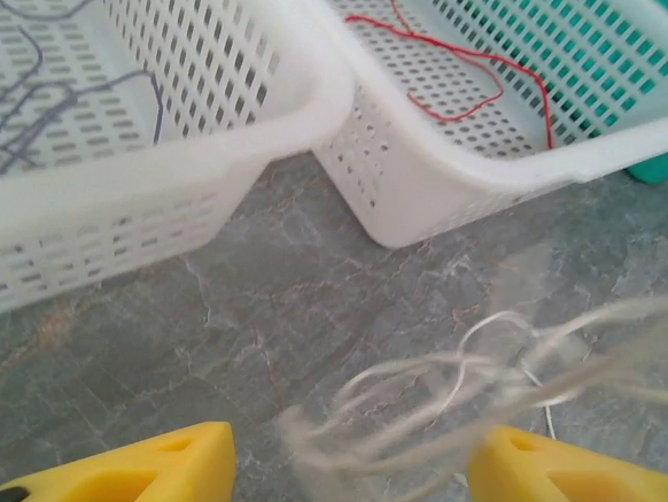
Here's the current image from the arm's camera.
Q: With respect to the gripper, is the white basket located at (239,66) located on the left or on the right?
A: left
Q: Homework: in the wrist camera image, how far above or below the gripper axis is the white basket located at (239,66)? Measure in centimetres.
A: up by 6.9 cm
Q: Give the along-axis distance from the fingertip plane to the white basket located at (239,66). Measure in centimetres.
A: 13.8 cm
